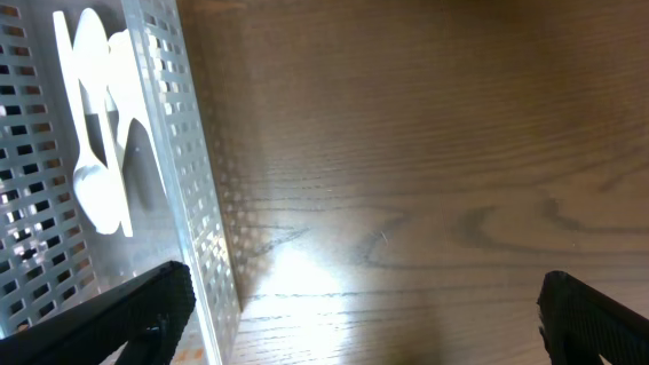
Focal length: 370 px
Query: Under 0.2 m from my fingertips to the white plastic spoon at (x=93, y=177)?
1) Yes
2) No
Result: 2)
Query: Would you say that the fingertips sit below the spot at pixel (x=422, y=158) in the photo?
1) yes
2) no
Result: 1)
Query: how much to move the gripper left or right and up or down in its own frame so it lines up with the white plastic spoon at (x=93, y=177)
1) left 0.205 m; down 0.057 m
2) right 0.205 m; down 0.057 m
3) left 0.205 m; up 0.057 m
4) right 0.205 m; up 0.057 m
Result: 1)
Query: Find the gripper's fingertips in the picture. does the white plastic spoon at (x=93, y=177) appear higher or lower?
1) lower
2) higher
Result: 2)
